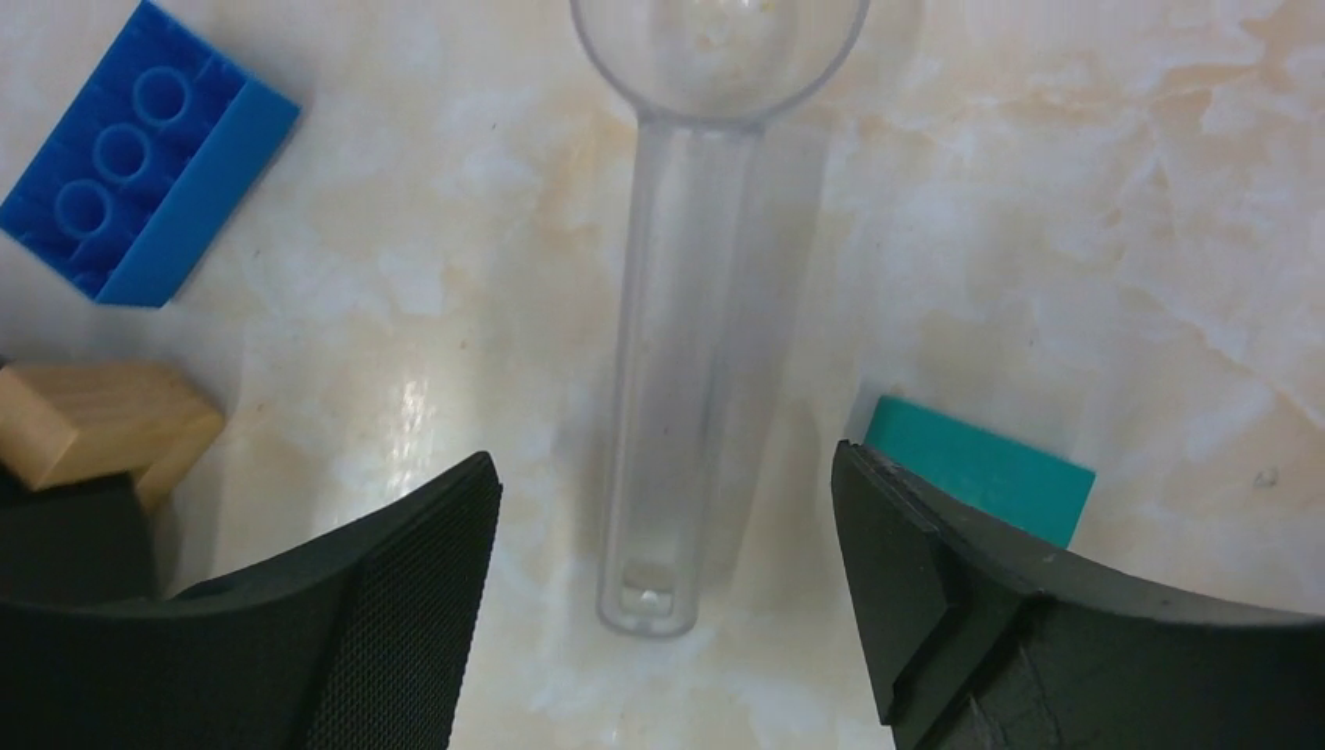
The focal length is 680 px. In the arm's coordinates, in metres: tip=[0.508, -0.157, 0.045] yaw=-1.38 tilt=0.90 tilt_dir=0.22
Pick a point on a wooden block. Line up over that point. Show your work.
Wooden block: pixel (99, 421)
Spot straight below the gripper: (676, 453)
Error right in the image ≈ -0.119 m
Error up in the image ≈ 0.010 m
Image right, in the arm's axes = (cos(yaw), sin(yaw)) = (cos(-1.38), sin(-1.38)) = (0.190, -0.982)
Image up, in the arm's axes = (-sin(yaw), cos(yaw)) = (0.982, 0.190)
Move = error right * image right + error up * image up = -0.119 * (0.190, -0.982) + 0.010 * (0.982, 0.190) = (-0.013, 0.119) m
New position = tip + move = (0.508, -0.157) + (-0.013, 0.119) = (0.495, -0.038) m
Distance to move = sqrt((-0.013)^2 + 0.119^2) = 0.120 m
Lined up to begin with (within 0.02 m)? 0.120 >= 0.02, so no
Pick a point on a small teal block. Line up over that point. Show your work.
Small teal block: pixel (1005, 477)
Spot straight below the gripper: (676, 453)
Error right in the image ≈ 0.077 m
Error up in the image ≈ -0.004 m
Image right, in the arm's axes = (cos(yaw), sin(yaw)) = (cos(-1.38), sin(-1.38)) = (0.190, -0.982)
Image up, in the arm's axes = (-sin(yaw), cos(yaw)) = (0.982, 0.190)
Move = error right * image right + error up * image up = 0.077 * (0.190, -0.982) + (-0.004) * (0.982, 0.190) = (0.011, -0.076) m
New position = tip + move = (0.508, -0.157) + (0.011, -0.076) = (0.519, -0.233) m
Distance to move = sqrt(0.011^2 + (-0.076)^2) = 0.077 m
Lined up to begin with (within 0.02 m)? 0.077 >= 0.02, so no
